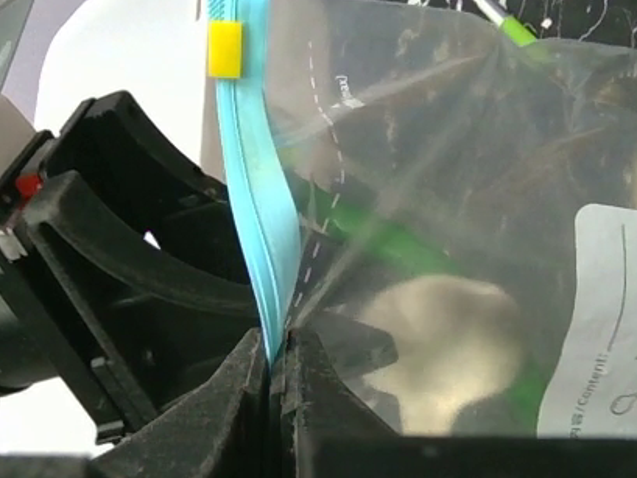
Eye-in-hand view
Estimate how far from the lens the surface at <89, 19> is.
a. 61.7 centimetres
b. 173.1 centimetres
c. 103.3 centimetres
a
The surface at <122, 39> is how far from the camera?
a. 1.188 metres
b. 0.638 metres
b
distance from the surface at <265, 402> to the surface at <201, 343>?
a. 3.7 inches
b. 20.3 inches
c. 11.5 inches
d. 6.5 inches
a
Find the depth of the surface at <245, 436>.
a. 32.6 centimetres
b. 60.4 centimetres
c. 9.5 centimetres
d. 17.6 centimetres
c
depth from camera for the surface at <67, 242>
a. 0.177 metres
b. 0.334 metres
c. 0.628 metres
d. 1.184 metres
a
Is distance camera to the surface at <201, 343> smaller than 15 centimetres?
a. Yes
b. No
b
